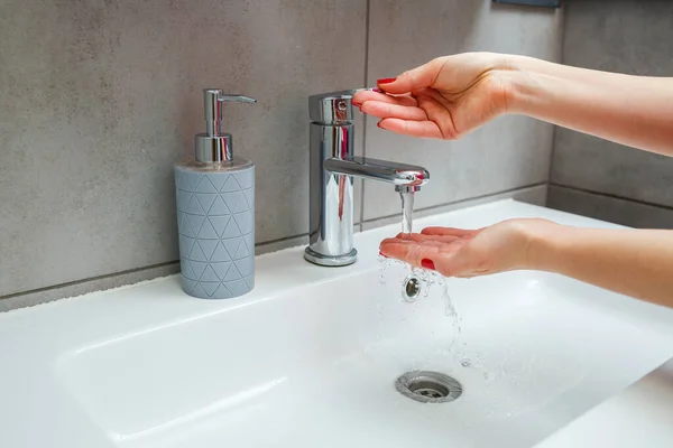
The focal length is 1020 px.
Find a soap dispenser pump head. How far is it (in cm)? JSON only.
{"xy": [213, 133], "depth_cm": 87.1}
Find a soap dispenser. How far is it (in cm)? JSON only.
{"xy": [215, 210], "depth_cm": 86.5}
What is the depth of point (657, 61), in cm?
116.2
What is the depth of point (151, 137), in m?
0.895
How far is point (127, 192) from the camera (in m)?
0.893
